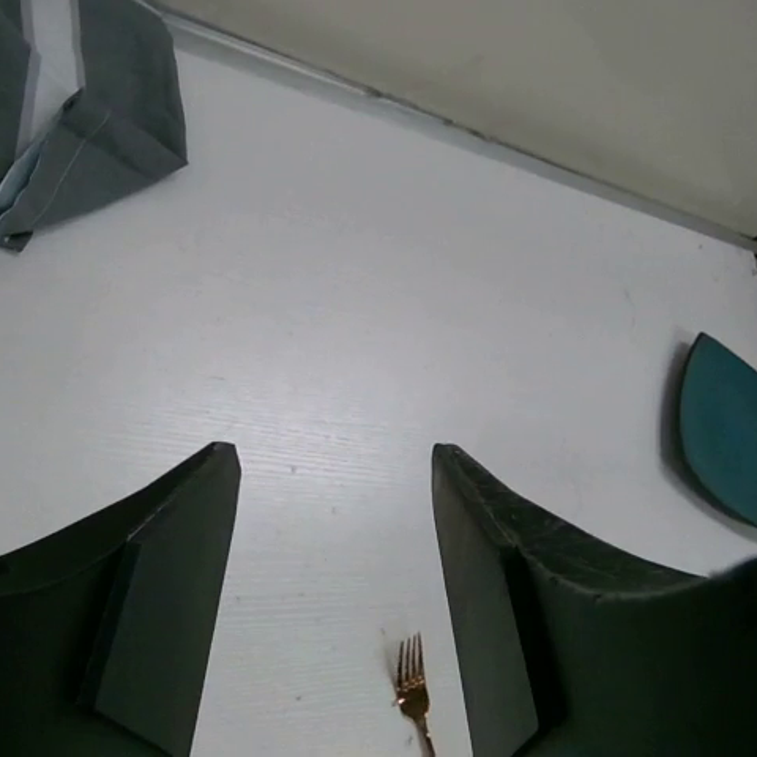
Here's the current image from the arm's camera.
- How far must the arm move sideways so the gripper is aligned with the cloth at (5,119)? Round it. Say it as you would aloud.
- left by twenty-two centimetres
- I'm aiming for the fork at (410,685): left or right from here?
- right
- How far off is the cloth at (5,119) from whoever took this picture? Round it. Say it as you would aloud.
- forty centimetres
